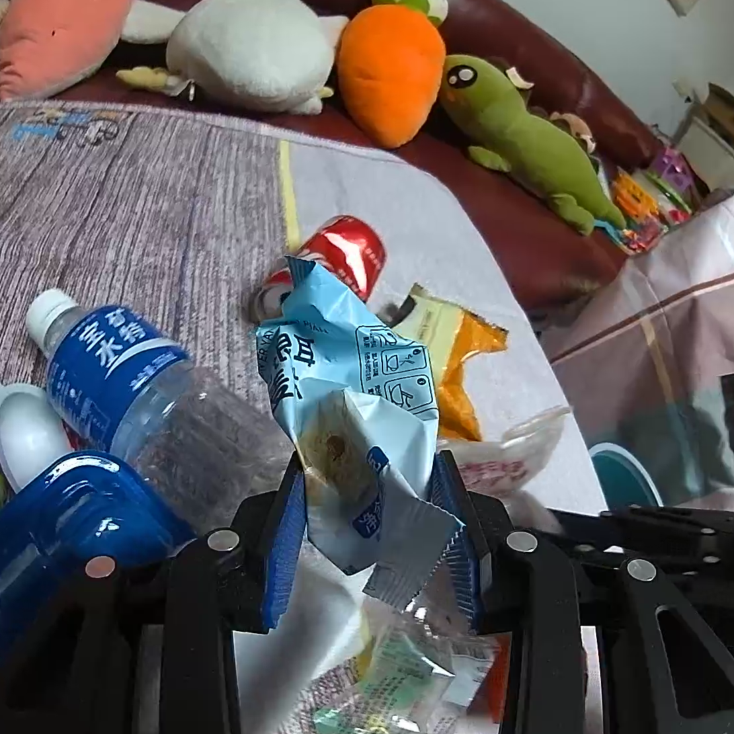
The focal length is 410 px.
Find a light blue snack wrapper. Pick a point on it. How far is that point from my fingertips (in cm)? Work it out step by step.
Where the fingertips would meet: pixel (368, 469), depth ≈ 13.1 cm
Light blue snack wrapper: pixel (352, 396), depth ≈ 11.0 cm
Ahead = object depth − fingertip depth = 11.0 − 13.1 = -2.1 cm
Right of the fingertips ≈ -0.4 cm
Down from the fingertips ≈ -2.6 cm
Distance = √(ahead² + right² + down²) = √((-2.1)² + (-0.4)² + (-2.6)²) = 3.4 cm
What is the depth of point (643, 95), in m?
1.346
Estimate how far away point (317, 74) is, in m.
0.512
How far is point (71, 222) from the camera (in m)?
0.236
